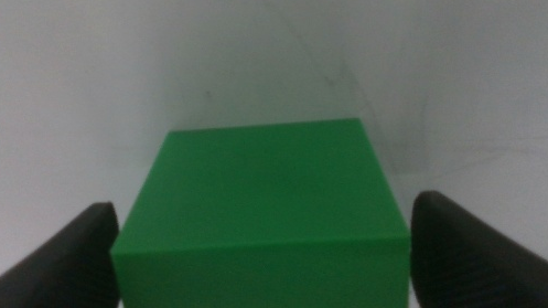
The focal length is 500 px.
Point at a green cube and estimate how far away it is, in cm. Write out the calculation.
Pixel: (266, 209)
Edge pixels: (129, 213), (400, 213)
Size in the image = 400 - 129 = 271 px
Actual size: about 5.4 cm
Depth = focal length * actual size / size in the image = 500 * 5.4 / 271 = 10.0 cm
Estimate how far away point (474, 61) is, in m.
0.126
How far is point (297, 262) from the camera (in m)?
0.092
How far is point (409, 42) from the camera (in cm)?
12.5
